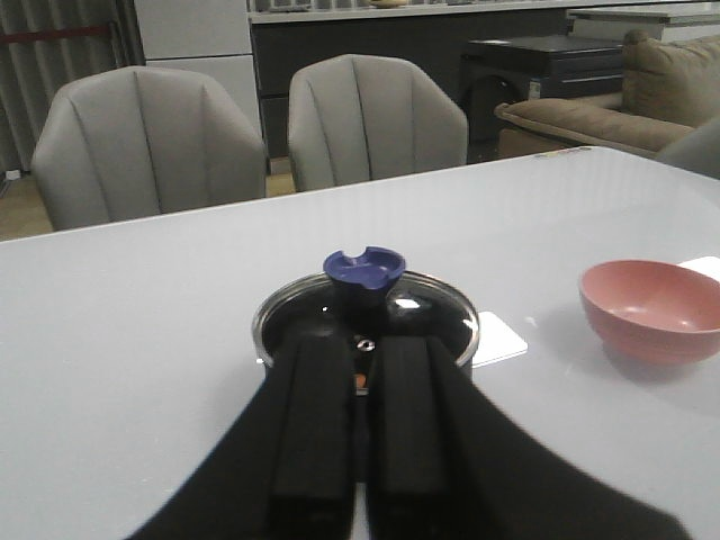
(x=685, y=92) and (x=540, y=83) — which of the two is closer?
(x=685, y=92)

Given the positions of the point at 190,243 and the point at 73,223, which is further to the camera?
the point at 73,223

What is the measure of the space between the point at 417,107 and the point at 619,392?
1075 mm

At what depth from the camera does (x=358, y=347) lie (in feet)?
1.216

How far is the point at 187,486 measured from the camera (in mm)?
67

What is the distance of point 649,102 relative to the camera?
5.957ft

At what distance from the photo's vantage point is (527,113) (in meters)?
1.846

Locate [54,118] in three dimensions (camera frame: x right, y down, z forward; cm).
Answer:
(-63.8, -26.3, 115.9)

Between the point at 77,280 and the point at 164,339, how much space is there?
0.199 metres

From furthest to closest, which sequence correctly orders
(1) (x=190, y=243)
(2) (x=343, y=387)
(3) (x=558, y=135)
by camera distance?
1. (3) (x=558, y=135)
2. (1) (x=190, y=243)
3. (2) (x=343, y=387)

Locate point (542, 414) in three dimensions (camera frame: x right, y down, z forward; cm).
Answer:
(14.5, 13.5, 44.2)

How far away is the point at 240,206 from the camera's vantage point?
35.23 inches

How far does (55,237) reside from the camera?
31.41 inches

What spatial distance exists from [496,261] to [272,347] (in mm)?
358

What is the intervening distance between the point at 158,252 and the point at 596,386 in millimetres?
558

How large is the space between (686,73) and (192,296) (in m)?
1.773

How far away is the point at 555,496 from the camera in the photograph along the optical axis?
0.213 feet

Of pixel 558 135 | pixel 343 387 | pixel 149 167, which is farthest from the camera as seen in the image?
pixel 558 135

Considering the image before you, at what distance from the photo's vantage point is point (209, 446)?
1.393 feet

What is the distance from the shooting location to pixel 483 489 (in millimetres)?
66

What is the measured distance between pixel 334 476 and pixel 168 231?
78.7 centimetres

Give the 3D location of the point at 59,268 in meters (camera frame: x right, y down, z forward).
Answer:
(-0.384, 0.030, 0.708)
